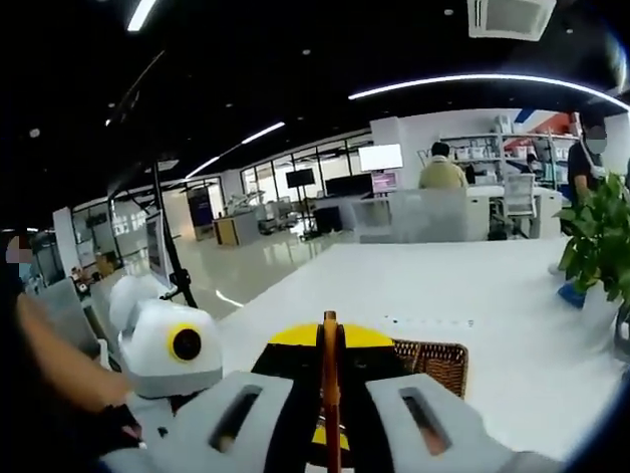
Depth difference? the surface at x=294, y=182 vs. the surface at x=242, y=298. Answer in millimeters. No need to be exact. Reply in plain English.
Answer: Just about 1766 millimetres.
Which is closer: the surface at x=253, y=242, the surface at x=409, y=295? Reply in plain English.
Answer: The surface at x=409, y=295.
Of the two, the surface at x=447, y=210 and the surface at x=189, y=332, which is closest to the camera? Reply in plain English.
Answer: The surface at x=189, y=332, I think.
